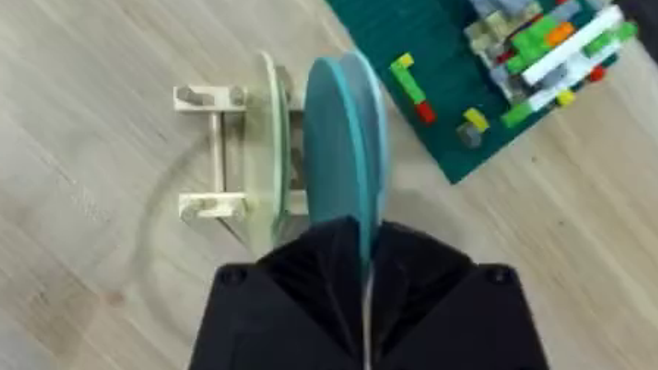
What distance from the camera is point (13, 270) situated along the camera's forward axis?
352 millimetres

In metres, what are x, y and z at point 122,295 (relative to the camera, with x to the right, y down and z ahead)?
(-0.136, 0.073, 0.362)

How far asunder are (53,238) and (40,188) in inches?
1.29

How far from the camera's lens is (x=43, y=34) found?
0.345m

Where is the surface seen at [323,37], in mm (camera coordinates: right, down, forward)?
(-3, -100, 366)

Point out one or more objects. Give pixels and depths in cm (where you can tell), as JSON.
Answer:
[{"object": "cream plate", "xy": [276, 138], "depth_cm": 24.7}, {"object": "green brick baseplate", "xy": [470, 62]}, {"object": "turquoise plate", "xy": [370, 131]}]

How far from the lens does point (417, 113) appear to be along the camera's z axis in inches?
14.75

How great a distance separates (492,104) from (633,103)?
0.118 meters

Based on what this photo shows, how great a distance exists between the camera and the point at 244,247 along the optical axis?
1.216 ft

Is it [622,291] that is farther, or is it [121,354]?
[622,291]

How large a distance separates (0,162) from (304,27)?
8.24 inches

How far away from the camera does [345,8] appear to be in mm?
365

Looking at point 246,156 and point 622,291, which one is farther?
point 622,291

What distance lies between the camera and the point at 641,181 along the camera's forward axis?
1.333 ft

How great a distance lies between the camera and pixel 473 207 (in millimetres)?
389

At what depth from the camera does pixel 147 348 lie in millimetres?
367

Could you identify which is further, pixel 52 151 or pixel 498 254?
pixel 498 254

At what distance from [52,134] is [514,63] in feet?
0.927
